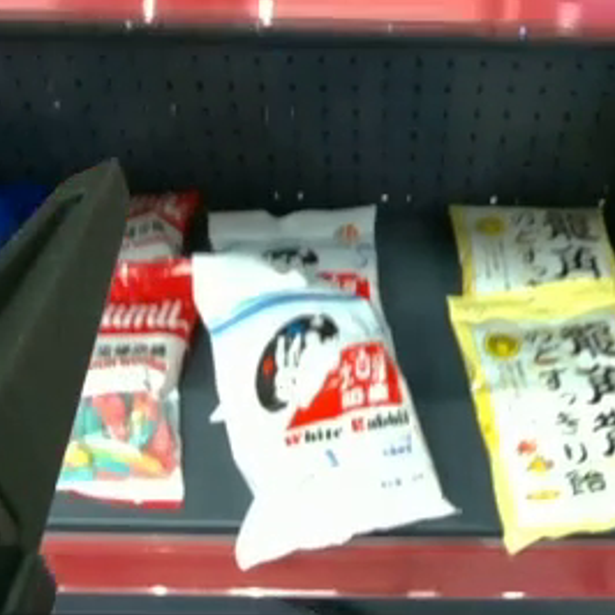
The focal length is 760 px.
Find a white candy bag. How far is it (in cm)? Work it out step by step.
Position in the image: (331, 456)
Edges: (278, 270), (347, 539)
Span in pixels = sqrt((347 - 278)^2 + (539 - 270)^2) = 278 px
Actual span ≈ 15.7 cm
Depth = focal length * actual span / span in pixels = 760 * 15.7 / 278 = 42.9 cm
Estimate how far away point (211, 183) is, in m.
0.573
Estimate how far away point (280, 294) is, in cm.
45.4
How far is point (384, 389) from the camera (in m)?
0.433
